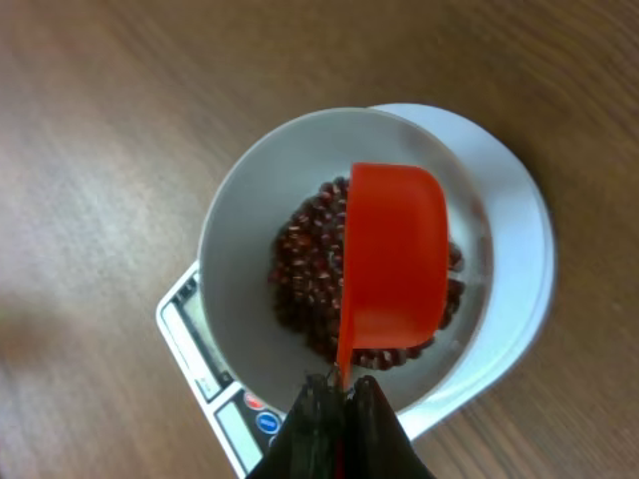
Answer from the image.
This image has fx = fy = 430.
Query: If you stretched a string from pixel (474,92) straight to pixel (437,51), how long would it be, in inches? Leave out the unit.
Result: 1.4
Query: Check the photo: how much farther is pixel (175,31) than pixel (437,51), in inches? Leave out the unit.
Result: 3.6
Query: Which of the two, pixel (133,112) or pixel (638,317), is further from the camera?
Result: pixel (133,112)
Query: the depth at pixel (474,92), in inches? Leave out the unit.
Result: 9.2
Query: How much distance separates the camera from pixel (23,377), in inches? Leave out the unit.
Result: 14.0
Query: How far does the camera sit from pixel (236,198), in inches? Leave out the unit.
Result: 7.6
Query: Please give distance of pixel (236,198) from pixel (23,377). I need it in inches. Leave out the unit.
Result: 11.2
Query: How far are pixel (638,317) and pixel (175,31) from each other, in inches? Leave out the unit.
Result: 14.0
